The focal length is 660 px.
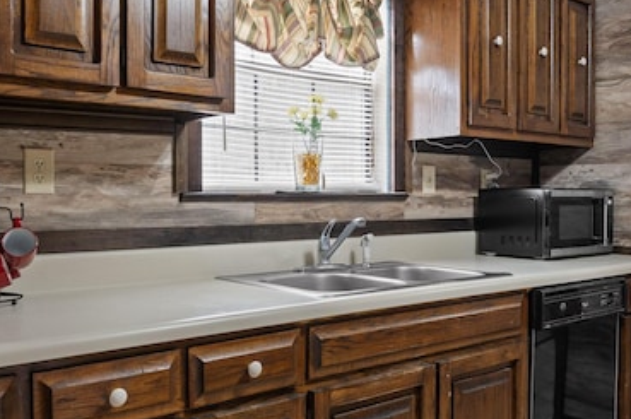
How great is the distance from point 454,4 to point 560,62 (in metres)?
0.69

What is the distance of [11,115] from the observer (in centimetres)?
174

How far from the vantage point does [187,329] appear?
1.37 m

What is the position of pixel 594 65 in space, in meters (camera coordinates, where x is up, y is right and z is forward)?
(0.68, 1.31, 3.15)

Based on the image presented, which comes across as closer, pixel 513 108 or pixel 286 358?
pixel 286 358

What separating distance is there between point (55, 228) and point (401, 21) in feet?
5.42

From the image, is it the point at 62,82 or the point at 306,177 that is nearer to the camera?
the point at 62,82

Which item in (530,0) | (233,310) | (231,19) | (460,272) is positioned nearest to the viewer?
(233,310)

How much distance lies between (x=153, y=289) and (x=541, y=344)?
51.4 inches

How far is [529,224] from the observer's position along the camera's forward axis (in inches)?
109

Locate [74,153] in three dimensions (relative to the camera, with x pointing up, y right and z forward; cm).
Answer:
(16, -69, 186)

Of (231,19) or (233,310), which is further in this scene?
(231,19)

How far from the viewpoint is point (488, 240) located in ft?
9.66

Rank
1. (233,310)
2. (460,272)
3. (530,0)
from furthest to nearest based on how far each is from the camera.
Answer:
1. (530,0)
2. (460,272)
3. (233,310)

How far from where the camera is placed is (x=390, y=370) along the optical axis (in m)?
1.80

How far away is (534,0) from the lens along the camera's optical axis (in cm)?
281

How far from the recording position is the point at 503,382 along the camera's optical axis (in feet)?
6.91

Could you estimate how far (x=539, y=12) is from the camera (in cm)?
283

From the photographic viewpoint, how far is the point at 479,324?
202cm

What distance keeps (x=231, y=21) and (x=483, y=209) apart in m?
1.60

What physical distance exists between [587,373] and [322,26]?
5.35 feet

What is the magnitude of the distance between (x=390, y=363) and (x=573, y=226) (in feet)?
4.68

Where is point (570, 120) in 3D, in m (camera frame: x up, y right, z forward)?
(0.40, 1.14, 3.00)
